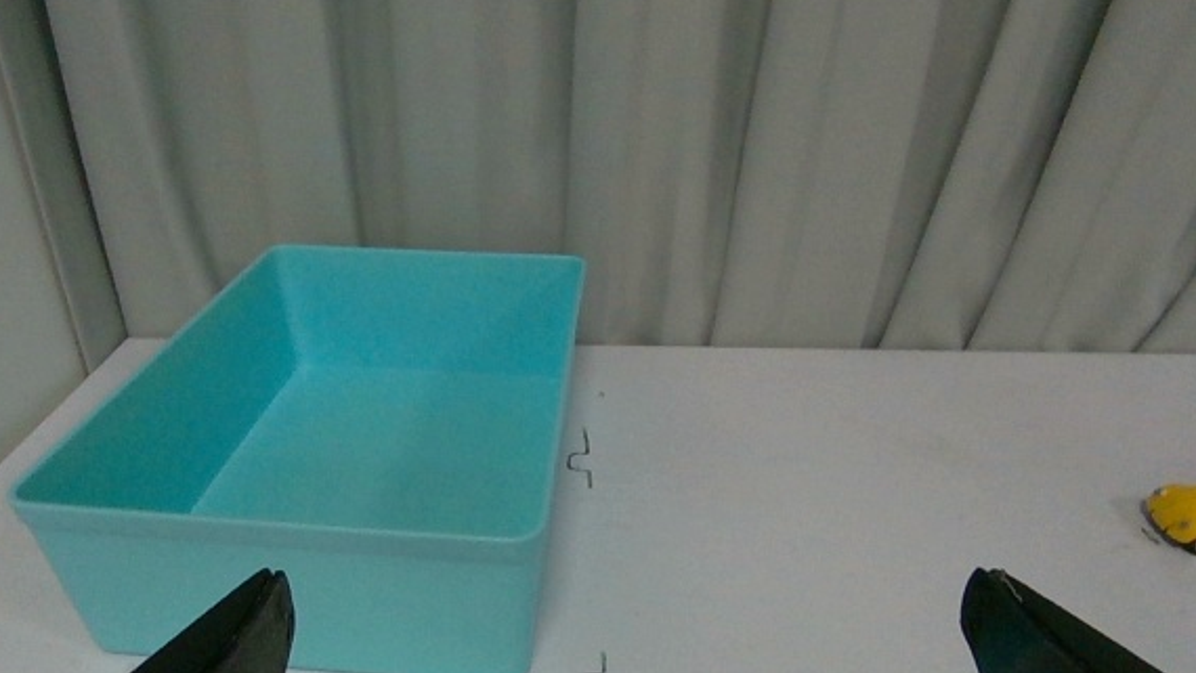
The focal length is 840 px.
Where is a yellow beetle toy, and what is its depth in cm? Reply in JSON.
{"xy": [1184, 512], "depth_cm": 49.8}
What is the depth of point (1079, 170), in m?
0.57
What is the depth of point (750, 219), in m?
0.60
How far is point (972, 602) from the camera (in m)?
0.10
